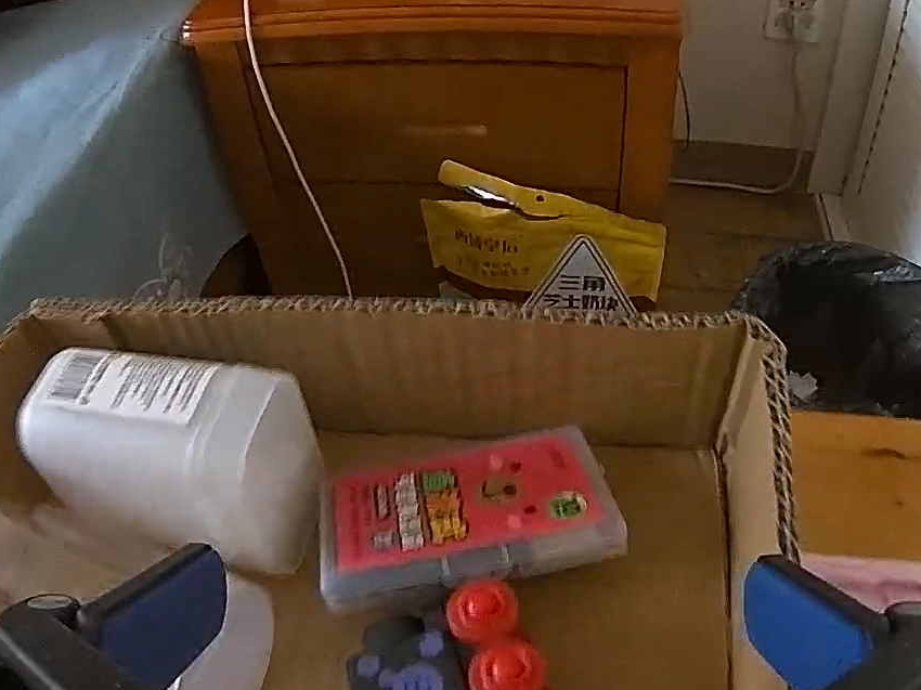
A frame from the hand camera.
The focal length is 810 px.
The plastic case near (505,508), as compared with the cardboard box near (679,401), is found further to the left in the image.
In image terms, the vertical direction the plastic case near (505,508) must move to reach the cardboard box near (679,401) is up.
